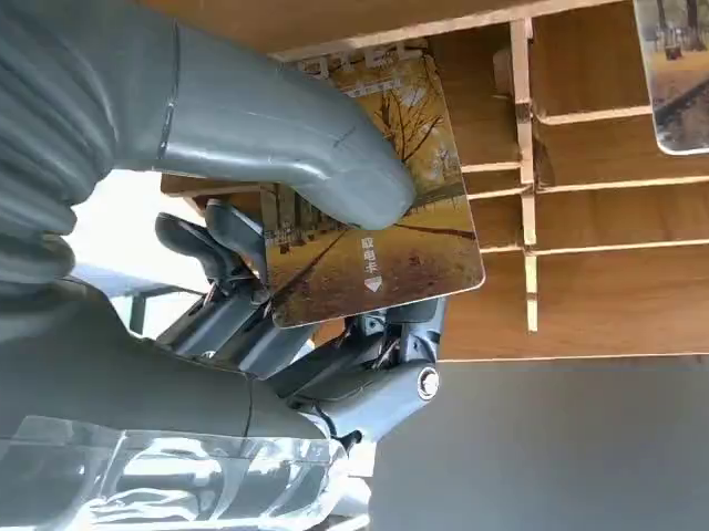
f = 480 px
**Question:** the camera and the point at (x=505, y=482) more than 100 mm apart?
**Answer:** yes

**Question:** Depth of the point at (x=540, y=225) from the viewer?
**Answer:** about 176 mm

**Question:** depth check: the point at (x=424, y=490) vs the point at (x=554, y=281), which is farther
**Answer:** the point at (x=424, y=490)

